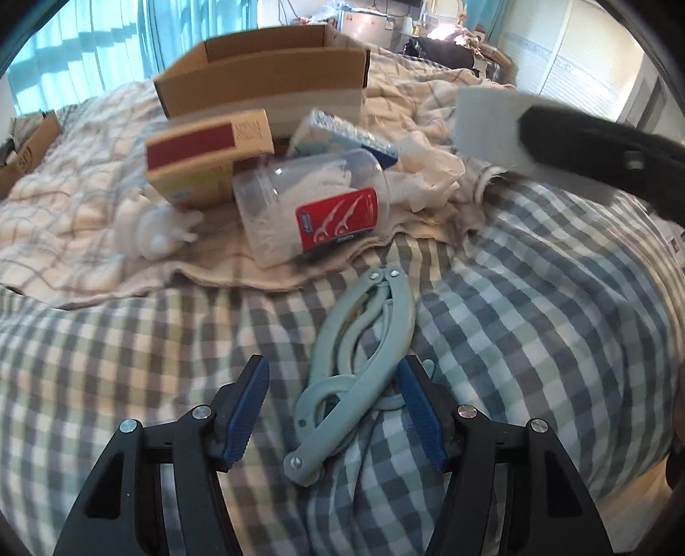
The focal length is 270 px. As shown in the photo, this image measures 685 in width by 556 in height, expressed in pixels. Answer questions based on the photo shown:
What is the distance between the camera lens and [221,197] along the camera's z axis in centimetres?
18.2

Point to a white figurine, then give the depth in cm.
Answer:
(154,231), 14.6 cm

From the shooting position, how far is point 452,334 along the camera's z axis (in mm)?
116

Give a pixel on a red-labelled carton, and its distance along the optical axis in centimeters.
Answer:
(205, 149), 11.8 centimeters

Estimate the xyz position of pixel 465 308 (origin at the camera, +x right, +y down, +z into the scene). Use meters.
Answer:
(0.061, 0.015, 0.122)

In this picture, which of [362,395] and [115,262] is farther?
[115,262]

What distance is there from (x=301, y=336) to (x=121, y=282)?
0.143 m

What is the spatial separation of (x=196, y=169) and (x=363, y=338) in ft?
0.422

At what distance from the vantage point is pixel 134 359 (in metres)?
0.102

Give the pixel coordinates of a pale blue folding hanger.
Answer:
[356, 373]

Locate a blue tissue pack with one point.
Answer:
(343, 132)

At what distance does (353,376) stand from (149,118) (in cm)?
43.8

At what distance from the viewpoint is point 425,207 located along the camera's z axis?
7.17 inches

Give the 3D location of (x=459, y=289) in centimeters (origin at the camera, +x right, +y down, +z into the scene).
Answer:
(6.5, 0.6, 13.7)

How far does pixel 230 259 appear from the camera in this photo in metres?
0.162

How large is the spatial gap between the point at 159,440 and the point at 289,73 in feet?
0.801

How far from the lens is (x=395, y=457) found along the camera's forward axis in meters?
0.088

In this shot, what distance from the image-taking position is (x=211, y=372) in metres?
0.123

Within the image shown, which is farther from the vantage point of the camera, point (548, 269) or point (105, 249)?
point (105, 249)

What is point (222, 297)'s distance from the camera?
146 millimetres

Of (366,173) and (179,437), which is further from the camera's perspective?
(366,173)

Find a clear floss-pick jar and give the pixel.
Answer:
(313, 210)
